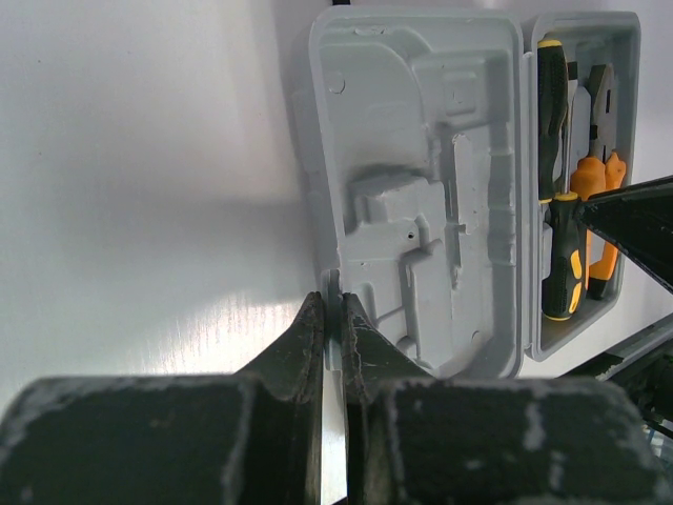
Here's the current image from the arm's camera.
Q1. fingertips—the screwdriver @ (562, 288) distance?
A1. ~18.0 cm

